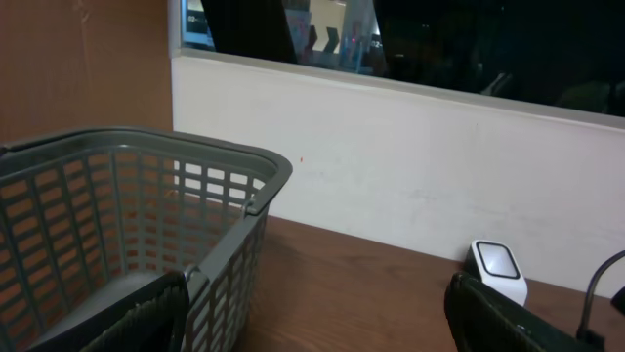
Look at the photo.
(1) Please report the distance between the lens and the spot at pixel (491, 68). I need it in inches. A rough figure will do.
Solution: around 26 inches
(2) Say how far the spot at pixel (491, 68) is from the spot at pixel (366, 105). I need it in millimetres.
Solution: around 265 millimetres
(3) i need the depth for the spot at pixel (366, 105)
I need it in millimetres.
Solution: around 693 millimetres
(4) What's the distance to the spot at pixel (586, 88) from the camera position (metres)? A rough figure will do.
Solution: around 0.63 metres
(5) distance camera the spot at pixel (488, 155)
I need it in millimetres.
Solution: around 666 millimetres
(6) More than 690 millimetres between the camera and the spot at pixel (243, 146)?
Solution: no
